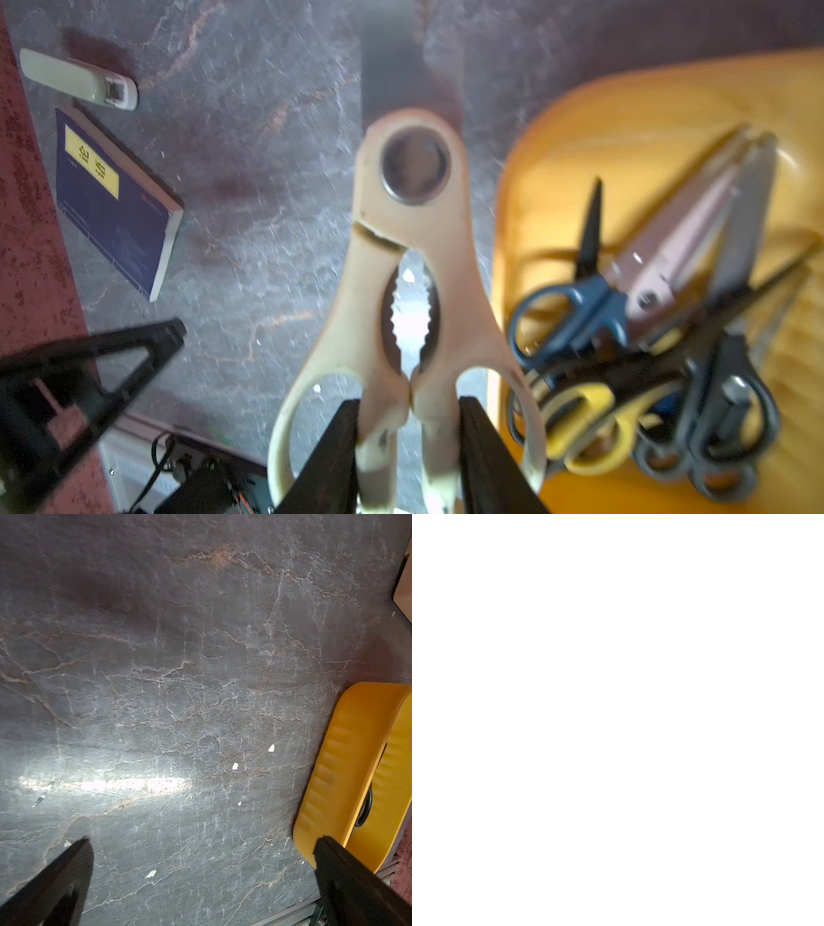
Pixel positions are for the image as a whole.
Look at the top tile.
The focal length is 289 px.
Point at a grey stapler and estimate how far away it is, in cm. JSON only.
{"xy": [80, 80], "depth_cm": 27.0}
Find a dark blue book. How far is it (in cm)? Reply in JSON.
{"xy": [116, 200], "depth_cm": 32.7}
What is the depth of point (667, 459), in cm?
18.5
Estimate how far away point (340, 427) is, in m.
0.079
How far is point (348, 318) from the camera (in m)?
0.072
